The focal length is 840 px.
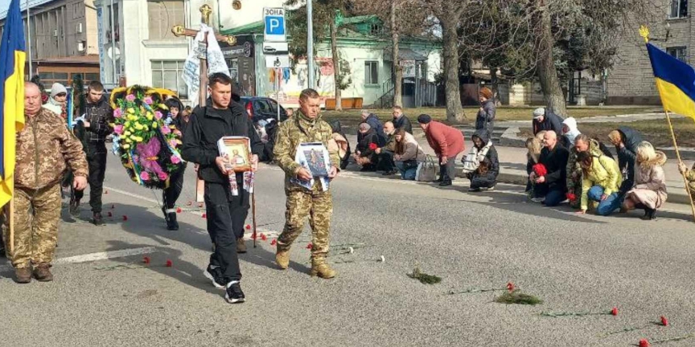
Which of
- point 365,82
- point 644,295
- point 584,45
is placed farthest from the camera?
point 365,82

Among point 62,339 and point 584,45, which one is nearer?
point 62,339

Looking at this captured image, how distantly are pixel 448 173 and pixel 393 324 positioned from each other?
925 centimetres

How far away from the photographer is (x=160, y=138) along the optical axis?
410 inches

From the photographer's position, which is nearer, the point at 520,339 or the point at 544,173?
the point at 520,339

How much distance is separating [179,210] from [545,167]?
5419mm

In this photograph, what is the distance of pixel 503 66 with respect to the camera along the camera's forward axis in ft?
145

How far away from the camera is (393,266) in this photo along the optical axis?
26.4 ft

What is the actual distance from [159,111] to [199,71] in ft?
13.1

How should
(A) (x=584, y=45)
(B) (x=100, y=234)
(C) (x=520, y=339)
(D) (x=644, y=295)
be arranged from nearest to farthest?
1. (C) (x=520, y=339)
2. (D) (x=644, y=295)
3. (B) (x=100, y=234)
4. (A) (x=584, y=45)

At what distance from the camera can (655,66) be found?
11179mm

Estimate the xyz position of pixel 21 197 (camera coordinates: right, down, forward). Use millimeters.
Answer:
(-2852, 207, 7365)

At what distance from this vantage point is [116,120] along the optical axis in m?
10.5

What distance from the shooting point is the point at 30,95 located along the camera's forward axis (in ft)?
24.5

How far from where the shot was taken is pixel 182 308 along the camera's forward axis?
260 inches

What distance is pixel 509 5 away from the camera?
23395 millimetres

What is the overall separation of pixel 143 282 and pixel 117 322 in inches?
50.0

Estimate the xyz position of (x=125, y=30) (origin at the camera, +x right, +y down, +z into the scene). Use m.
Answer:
(-14.29, -9.17, 54.08)

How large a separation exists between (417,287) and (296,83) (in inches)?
1703

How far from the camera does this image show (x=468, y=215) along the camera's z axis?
11.4 metres

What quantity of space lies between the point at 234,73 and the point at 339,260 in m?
41.5

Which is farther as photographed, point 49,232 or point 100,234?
point 100,234

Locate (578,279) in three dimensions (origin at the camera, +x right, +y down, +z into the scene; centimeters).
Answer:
(206, 94, 751)
